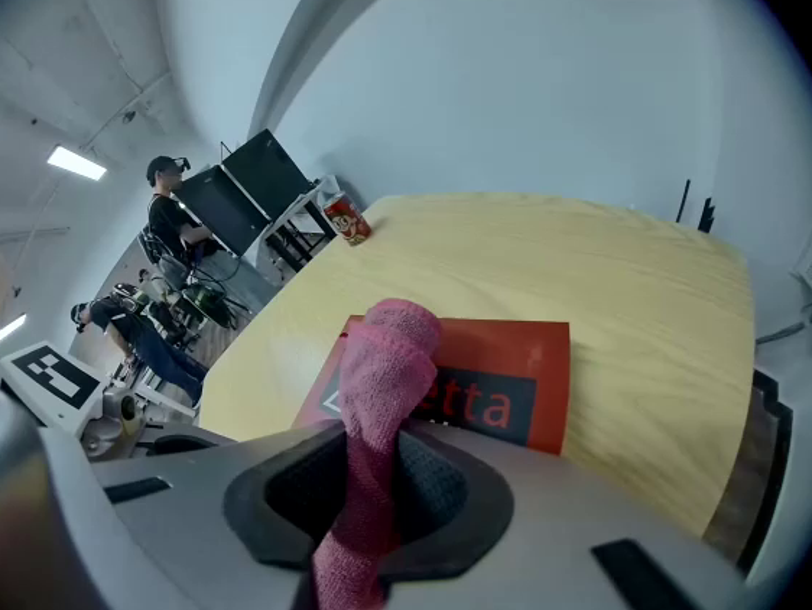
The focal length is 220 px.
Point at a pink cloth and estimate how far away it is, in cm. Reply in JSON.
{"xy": [387, 372], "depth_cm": 9.4}
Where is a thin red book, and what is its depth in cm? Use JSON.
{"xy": [500, 383], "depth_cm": 9.9}
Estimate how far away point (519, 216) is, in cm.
21.5
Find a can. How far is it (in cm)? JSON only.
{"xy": [340, 210], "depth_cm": 34.2}
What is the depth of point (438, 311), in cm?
19.8
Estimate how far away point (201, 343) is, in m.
3.152
